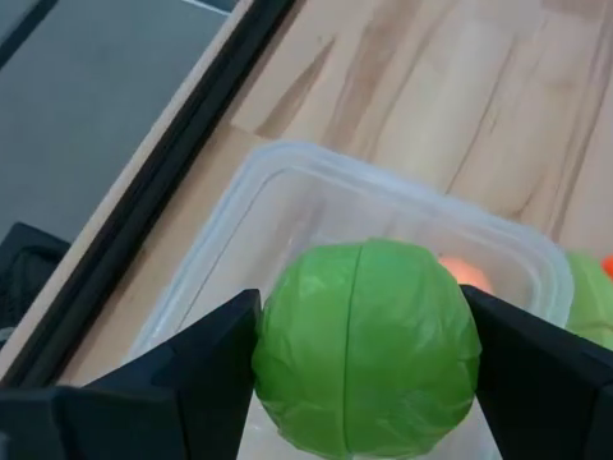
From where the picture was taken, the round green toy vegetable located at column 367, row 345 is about 76 mm away.
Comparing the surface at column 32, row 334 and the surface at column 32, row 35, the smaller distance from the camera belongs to the surface at column 32, row 334.
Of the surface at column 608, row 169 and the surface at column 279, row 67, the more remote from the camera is the surface at column 279, row 67.
